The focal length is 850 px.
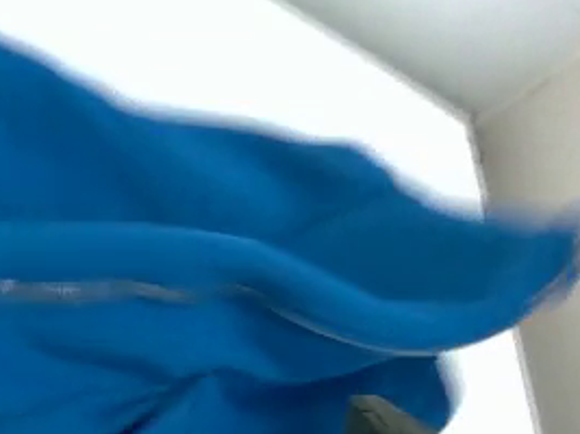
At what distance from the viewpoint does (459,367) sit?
831 mm

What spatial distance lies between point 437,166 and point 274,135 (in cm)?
33.6

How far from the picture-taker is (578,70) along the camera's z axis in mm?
1075

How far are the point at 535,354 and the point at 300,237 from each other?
48.3 cm

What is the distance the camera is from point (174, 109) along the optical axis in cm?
66.4

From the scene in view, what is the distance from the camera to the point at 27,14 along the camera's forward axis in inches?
23.35

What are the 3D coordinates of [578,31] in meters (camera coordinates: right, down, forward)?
(0.321, -0.206, 1.051)

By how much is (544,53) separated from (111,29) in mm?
603

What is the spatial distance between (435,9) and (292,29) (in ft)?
0.68

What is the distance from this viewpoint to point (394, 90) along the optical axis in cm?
94.6

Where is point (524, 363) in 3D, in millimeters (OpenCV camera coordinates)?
(251, 160, 954)

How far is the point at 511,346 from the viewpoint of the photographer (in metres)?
0.94

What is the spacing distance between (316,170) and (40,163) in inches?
8.33

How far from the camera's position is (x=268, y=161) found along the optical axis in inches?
25.09

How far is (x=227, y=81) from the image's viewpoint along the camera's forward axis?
73.2cm

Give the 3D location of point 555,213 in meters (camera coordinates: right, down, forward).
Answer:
(0.302, 0.000, 1.047)

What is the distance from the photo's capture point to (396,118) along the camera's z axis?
92.1 centimetres
